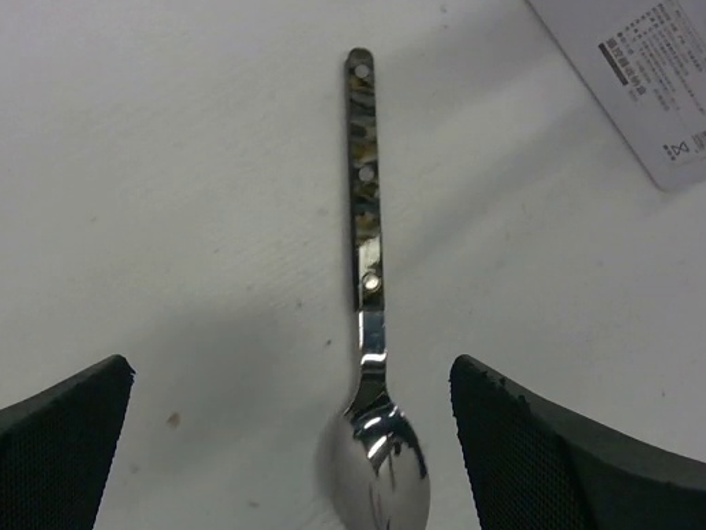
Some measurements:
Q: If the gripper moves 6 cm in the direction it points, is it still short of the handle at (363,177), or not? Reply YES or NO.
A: YES
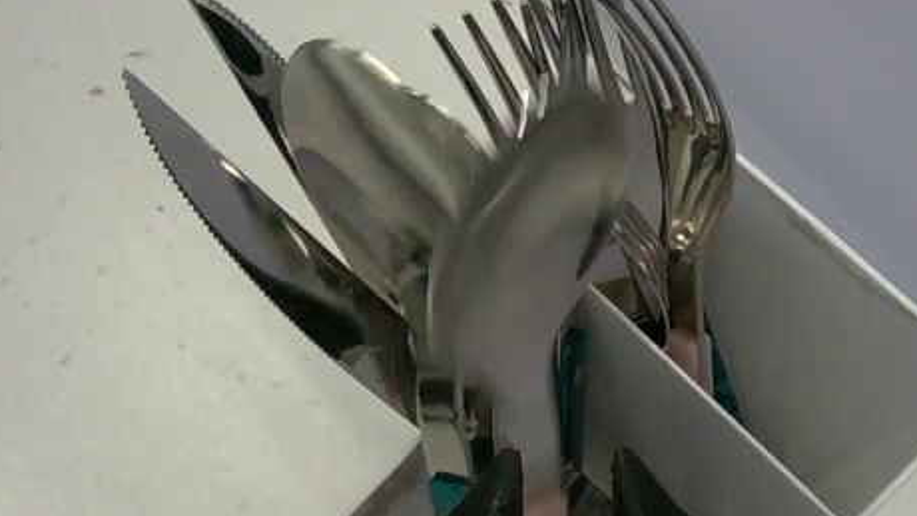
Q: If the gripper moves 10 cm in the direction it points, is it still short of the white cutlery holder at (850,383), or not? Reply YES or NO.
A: NO
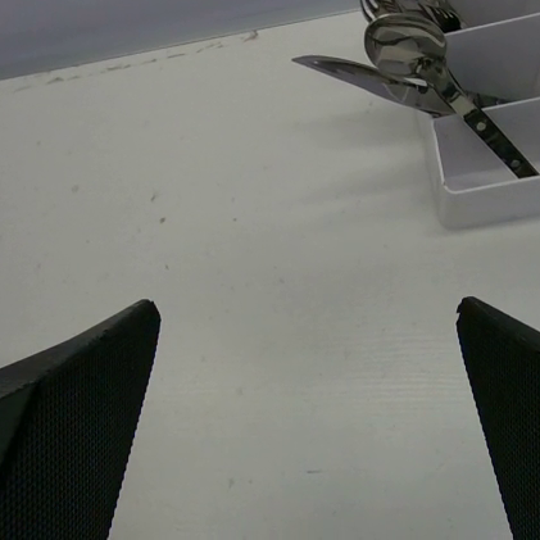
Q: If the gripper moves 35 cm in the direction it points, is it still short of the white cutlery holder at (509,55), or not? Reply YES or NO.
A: NO
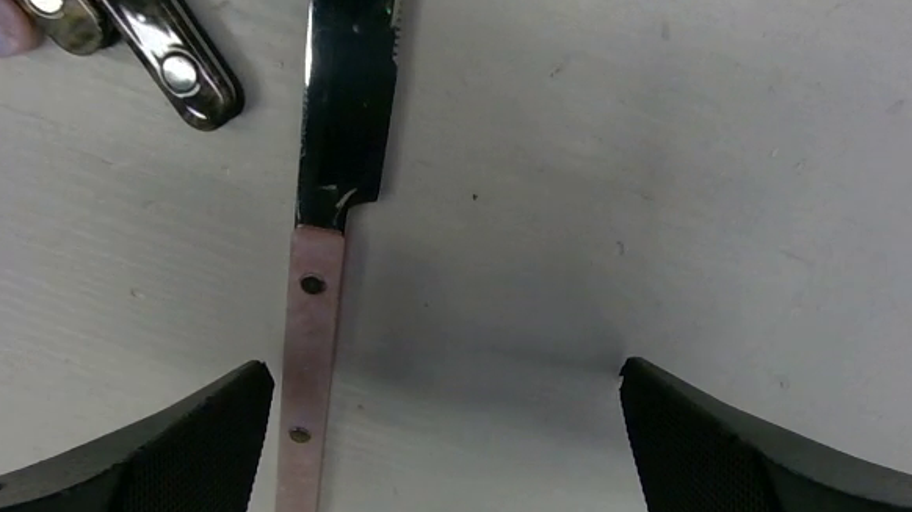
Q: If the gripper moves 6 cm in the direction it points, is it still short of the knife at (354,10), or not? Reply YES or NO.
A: NO
